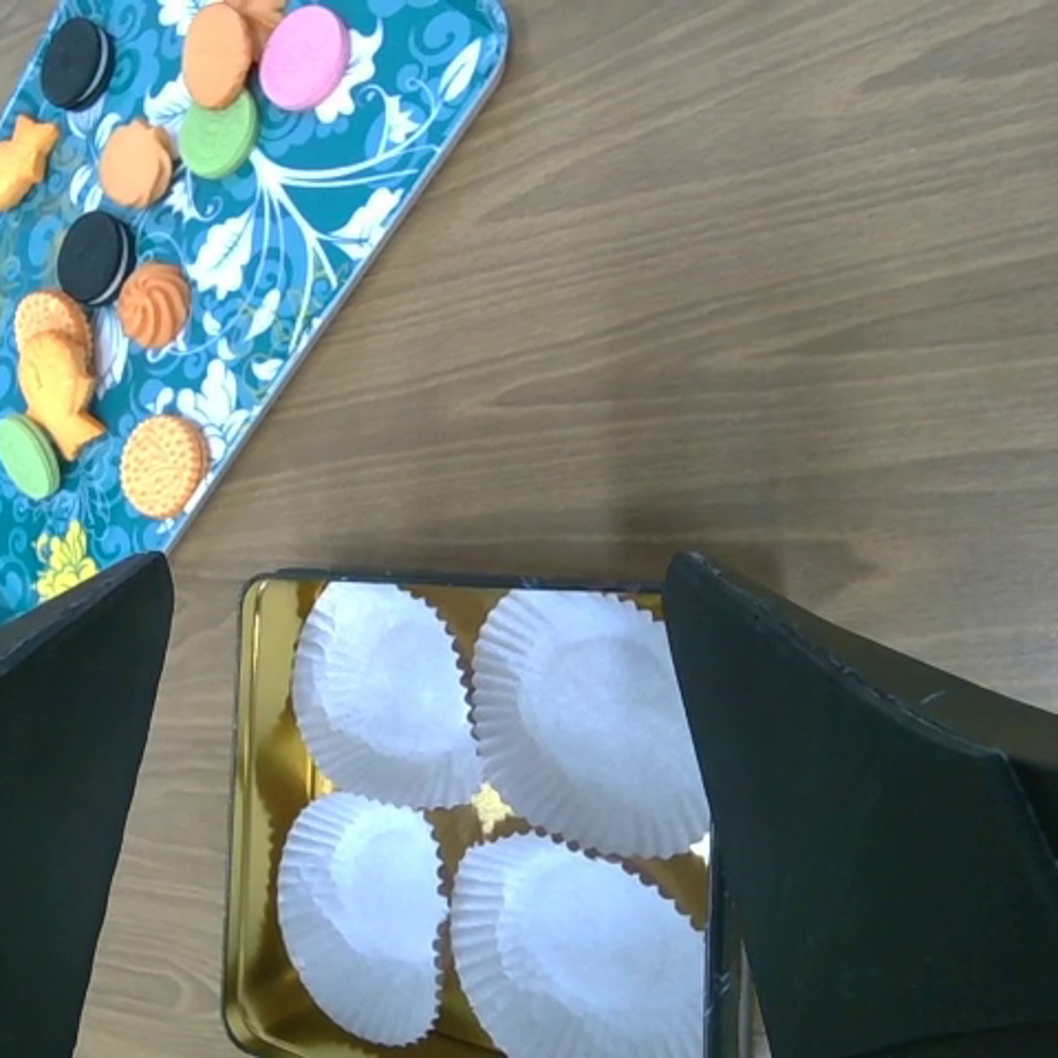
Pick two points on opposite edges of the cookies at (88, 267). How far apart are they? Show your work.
Physical size ≈ 4.5 cm
Opposite edges: (71, 295), (119, 219)
Apparent size = √((119 − 71)² + (295 − 219)²) = 90 px
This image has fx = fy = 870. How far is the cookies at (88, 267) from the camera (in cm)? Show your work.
Depth = focal length × physical size ÷ apparent size = 870 × 4.5 ÷ 90 = 43.5 cm
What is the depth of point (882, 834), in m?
0.084
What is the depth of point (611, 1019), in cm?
27.6
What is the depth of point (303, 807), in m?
0.331
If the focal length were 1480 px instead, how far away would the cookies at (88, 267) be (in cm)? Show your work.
Depth = focal length × physical size ÷ apparent size = 1480 × 4.5 ÷ 90 = 74.0 cm
